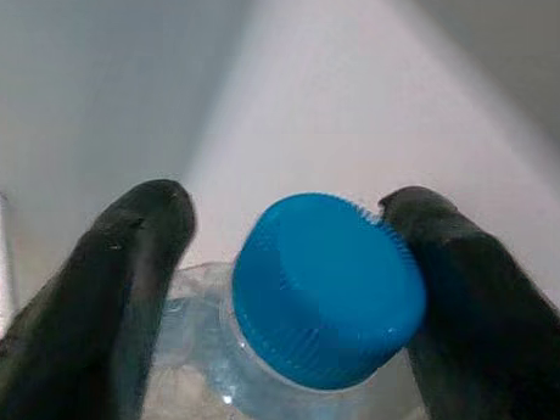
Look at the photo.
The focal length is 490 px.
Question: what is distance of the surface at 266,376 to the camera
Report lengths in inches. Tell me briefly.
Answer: The surface at 266,376 has a depth from the camera of 3.6 inches.

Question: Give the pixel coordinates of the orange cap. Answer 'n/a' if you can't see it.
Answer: n/a

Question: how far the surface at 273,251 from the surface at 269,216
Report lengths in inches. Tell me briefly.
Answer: The distance from the surface at 273,251 to the surface at 269,216 is 0.3 inches.

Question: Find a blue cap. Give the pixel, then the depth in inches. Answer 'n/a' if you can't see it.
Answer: 328,286, 3.0 inches

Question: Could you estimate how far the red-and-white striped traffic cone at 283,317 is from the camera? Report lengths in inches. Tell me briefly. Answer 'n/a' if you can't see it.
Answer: n/a

